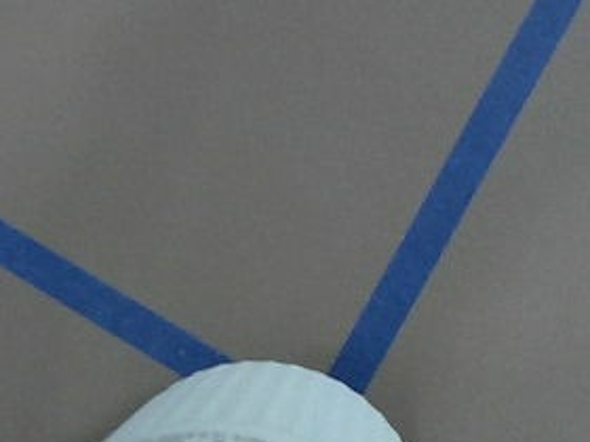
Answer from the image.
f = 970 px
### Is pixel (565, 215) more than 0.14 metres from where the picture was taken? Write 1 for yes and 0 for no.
1

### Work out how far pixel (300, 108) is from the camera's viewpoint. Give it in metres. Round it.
0.23 metres.

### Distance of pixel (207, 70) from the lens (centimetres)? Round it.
24 centimetres.

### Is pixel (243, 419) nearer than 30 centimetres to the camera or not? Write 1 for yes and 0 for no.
1

